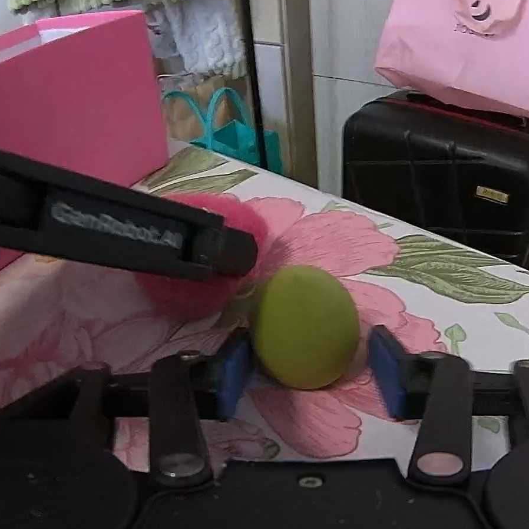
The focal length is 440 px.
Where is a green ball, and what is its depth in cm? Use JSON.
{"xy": [307, 330], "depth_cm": 13.1}
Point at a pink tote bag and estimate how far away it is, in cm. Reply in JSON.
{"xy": [483, 27], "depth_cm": 57.3}
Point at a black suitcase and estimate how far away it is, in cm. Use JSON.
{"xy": [480, 179], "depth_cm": 60.4}
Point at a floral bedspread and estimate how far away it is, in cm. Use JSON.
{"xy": [441, 296], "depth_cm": 18.8}
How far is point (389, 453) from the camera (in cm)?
13.0
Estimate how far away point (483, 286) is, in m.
0.191
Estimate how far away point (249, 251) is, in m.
0.163
